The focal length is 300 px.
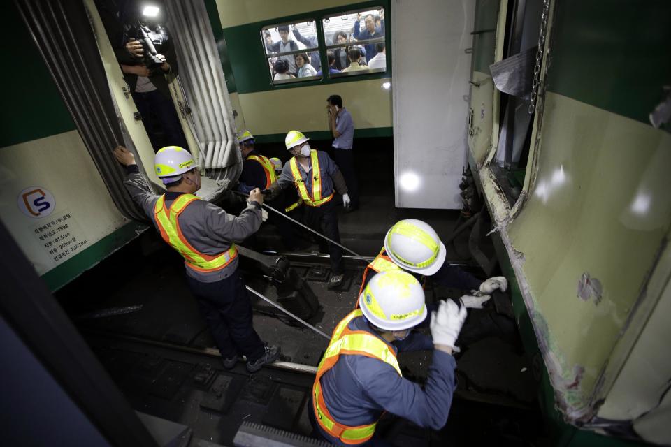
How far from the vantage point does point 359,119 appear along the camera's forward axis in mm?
5805

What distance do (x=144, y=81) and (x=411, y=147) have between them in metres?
3.92

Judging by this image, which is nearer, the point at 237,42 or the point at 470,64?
the point at 470,64

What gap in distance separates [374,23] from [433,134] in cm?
219

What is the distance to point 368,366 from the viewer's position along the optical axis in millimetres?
1495

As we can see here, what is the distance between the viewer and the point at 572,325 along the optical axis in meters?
1.25

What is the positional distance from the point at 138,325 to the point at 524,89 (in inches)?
190

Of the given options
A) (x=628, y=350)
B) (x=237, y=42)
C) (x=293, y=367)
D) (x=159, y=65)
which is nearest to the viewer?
(x=628, y=350)

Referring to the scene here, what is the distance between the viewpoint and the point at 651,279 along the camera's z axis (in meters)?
0.88

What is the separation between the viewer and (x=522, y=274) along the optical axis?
5.70ft

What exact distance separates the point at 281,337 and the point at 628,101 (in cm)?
331

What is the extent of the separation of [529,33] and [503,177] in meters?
1.17

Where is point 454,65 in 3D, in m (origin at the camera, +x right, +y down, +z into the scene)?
(1.58, -2.10, 3.98)

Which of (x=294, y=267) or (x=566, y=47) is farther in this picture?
(x=294, y=267)

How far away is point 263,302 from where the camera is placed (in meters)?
3.75

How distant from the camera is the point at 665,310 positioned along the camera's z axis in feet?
2.85

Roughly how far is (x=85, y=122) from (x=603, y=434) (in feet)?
12.9

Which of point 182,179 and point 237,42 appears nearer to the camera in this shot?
point 182,179

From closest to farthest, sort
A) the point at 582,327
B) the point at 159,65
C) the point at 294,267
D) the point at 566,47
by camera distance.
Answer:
the point at 582,327 < the point at 566,47 < the point at 159,65 < the point at 294,267

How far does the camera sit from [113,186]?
9.45ft

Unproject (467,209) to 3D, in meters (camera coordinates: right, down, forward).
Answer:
(1.83, -0.20, 4.14)

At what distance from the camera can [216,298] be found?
103 inches

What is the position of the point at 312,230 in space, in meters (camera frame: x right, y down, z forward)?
(-0.32, 0.09, 4.19)
